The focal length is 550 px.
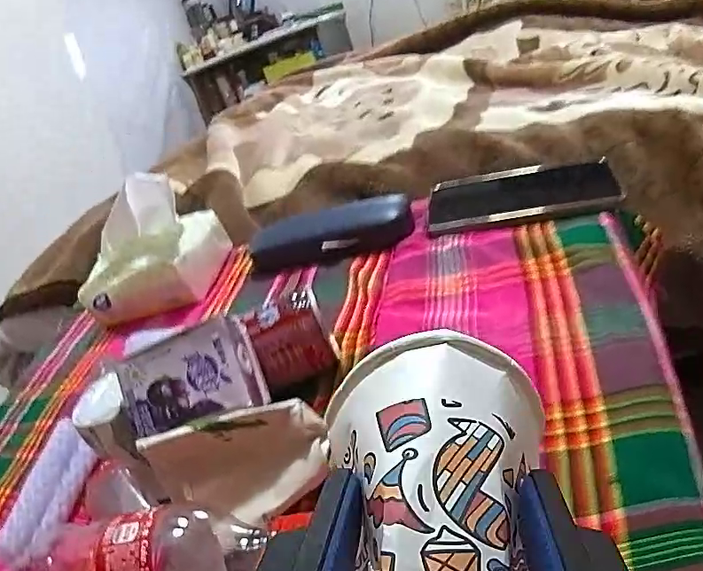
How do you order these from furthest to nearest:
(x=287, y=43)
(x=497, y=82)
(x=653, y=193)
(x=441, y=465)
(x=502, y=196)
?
(x=287, y=43), (x=497, y=82), (x=653, y=193), (x=502, y=196), (x=441, y=465)

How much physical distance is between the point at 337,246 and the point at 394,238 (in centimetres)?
4.6

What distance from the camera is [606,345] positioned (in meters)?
0.260

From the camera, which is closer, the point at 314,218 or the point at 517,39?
the point at 314,218

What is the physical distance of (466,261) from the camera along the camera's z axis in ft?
1.228

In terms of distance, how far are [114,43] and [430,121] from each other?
1.746 metres

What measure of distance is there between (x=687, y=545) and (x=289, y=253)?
0.370 metres

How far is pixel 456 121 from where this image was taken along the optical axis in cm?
83.2

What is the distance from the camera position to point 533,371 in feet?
0.862

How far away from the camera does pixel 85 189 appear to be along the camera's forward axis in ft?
5.835

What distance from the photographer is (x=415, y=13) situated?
2.431m

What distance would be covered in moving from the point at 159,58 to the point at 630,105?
219.4 cm

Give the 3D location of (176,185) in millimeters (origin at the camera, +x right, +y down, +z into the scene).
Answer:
(-299, -173, 892)

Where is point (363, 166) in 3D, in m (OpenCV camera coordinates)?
(0.011, -0.142, 0.643)

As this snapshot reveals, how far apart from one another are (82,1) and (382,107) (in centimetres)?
157.2

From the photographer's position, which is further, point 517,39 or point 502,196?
point 517,39

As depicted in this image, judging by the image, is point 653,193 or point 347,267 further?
point 653,193

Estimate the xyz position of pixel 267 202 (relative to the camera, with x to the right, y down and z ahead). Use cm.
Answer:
(-12.2, -12.0, 77.8)

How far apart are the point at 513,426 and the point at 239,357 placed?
0.176 meters

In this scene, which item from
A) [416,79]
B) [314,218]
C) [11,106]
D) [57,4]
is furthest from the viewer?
[57,4]

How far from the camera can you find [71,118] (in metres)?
1.738

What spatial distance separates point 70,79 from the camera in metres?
1.736

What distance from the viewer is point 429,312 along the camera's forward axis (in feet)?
1.112
